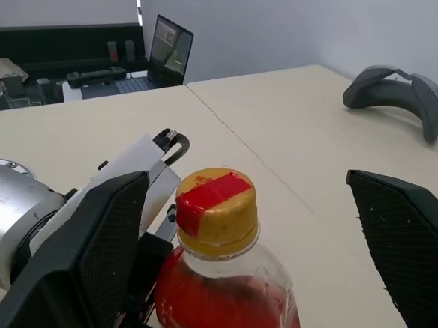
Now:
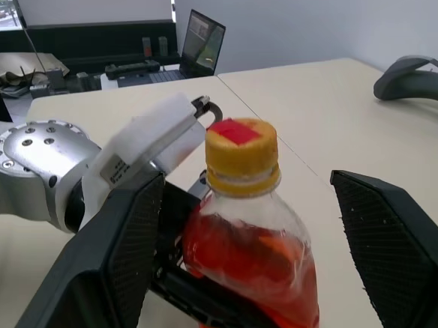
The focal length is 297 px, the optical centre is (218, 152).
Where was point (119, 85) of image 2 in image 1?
[83, 96]
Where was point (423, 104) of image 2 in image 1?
[390, 112]
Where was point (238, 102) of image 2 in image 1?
[209, 113]
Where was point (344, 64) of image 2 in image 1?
[313, 71]
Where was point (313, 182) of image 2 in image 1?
[290, 199]
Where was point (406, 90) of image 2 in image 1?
[373, 98]
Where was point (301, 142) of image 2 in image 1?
[275, 156]
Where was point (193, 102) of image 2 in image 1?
[160, 148]
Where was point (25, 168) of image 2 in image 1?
out of view
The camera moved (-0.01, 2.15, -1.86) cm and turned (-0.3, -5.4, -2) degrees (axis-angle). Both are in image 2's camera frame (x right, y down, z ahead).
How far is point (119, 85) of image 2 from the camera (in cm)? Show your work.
Same point in image 1: (83, 96)
Lens distortion: small
With the camera's turn undone = (83, 96) rotated by (0.3, 5.4, 2) degrees = (117, 92)
Shift in y = 92 − 85 = 7 px, too small to triangulate
Depth ≈ 96.1 cm
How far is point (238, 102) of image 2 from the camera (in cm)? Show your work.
Same point in image 1: (209, 113)
Lens distortion: small
With the camera's turn undone = (209, 113) rotated by (0.3, 5.4, 2) degrees = (238, 112)
Shift in y = 112 − 102 = 10 px
Pixels from centre = 112 − 152 = -40 px
Depth = (focal length × move down − pixels from centre × move ahead) / shift = (297 × 2.15 − (-40) × (-1.86)) / 10 = (638.55 − 74.4) / 10 = 564.15 / 10 = 56.4 cm
